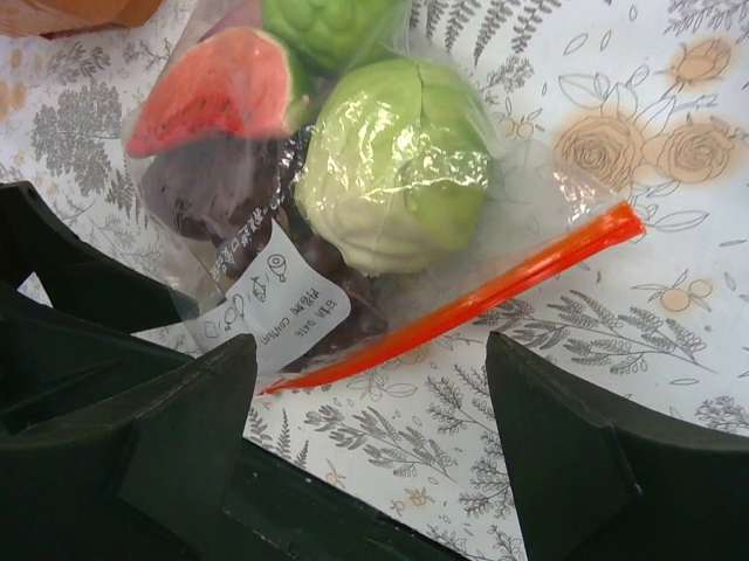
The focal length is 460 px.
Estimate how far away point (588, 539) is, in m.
0.079
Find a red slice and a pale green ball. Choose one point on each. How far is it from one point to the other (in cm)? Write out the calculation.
Red slice: at (217, 88), depth ≈ 23.8 cm
Pale green ball: at (392, 174), depth ≈ 17.9 cm
Difference across the image ≈ 10.7 cm
Depth difference = 23.8 - 17.9 = 5.9 cm
Total distance = sqrt(difference across the image^2 + depth difference^2) = sqrt(10.7^2 + 5.9^2) = 12.2 cm
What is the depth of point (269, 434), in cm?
33.6
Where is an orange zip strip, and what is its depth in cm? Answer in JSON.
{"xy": [467, 305], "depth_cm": 21.0}
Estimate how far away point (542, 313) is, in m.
0.241
